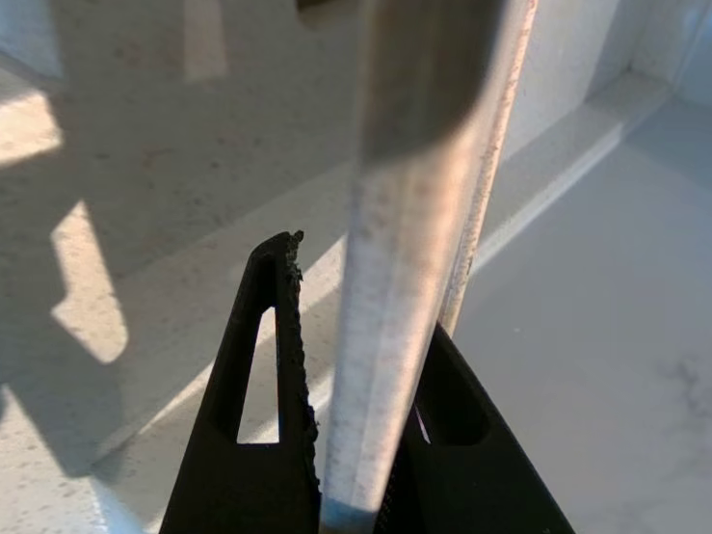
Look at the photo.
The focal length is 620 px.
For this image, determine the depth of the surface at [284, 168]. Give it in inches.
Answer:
10.6 in
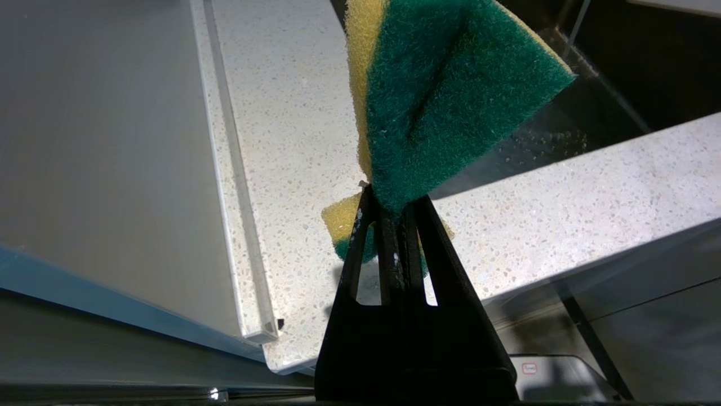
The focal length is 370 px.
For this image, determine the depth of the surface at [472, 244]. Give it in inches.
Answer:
13.0 in
